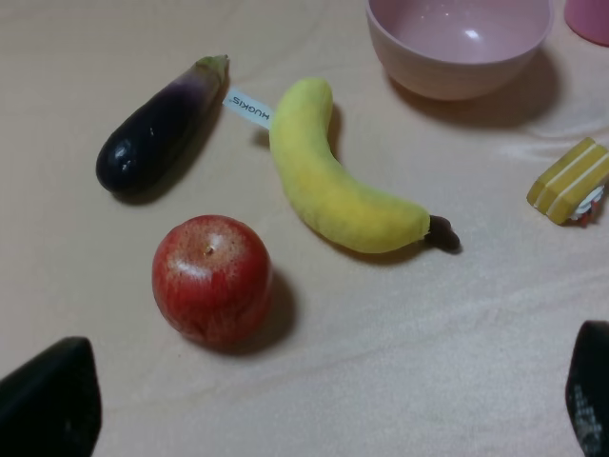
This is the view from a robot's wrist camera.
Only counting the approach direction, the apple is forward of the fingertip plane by 19 cm.
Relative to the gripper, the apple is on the left.
